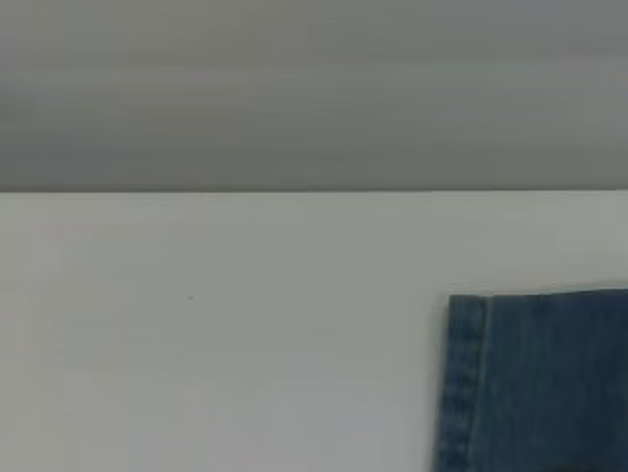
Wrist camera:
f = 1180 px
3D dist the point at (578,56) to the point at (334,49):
0.116m
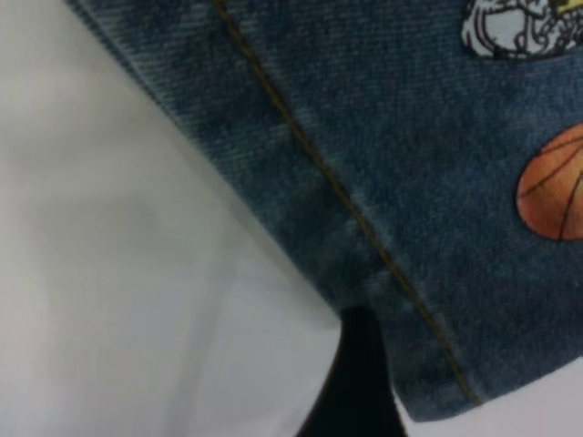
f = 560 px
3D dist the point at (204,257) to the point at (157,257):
0.011m
